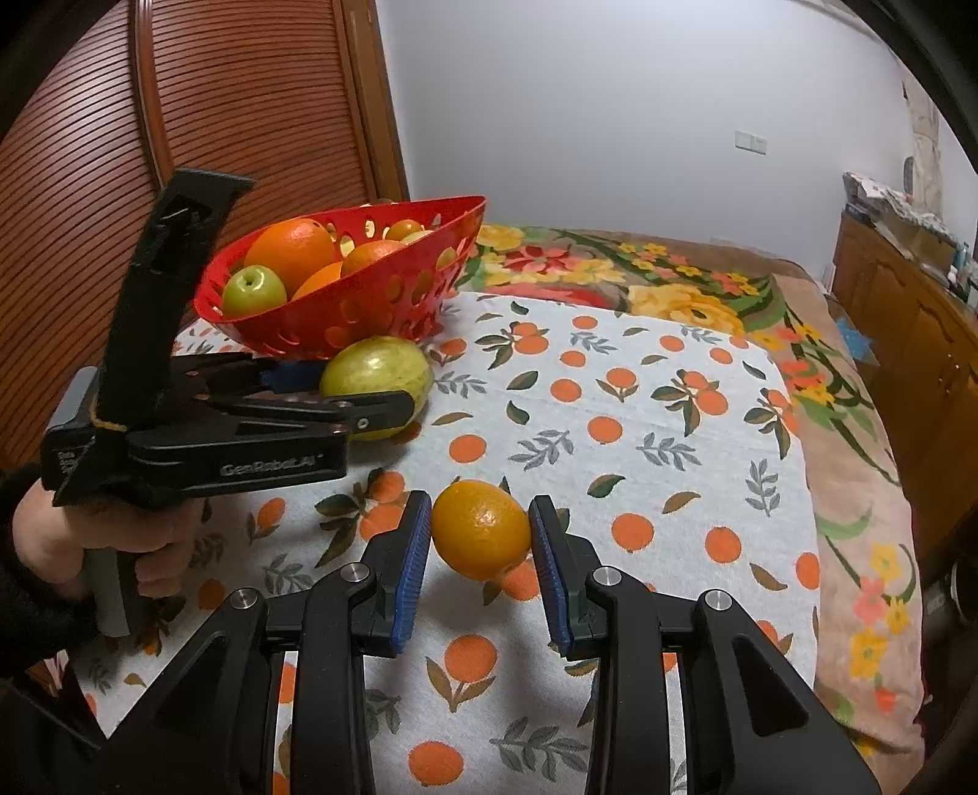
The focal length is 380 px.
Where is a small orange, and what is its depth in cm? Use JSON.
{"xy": [480, 529], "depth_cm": 11.1}
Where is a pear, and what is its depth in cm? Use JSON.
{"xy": [376, 373], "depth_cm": 19.5}
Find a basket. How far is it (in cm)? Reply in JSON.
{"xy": [343, 318], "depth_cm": 19.6}
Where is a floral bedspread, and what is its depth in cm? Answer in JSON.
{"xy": [673, 276], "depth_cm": 94.8}
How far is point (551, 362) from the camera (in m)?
0.264
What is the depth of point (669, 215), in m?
1.615
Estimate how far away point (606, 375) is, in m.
0.247
